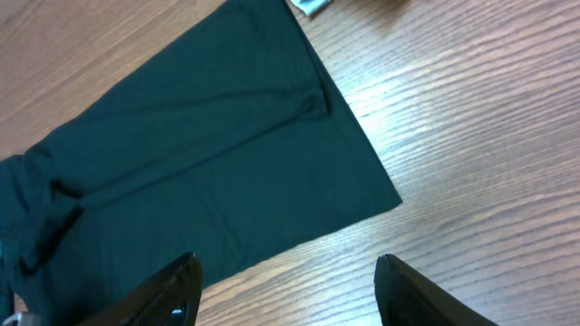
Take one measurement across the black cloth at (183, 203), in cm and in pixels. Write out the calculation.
Physical size ≈ 32.0 cm
Edge pixels: (115, 85), (226, 277)
Size in pixels = √((226 - 115)² + (277 - 85)²) = 222 px
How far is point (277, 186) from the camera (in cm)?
35.5
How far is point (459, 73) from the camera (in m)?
0.295
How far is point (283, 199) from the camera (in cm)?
35.2
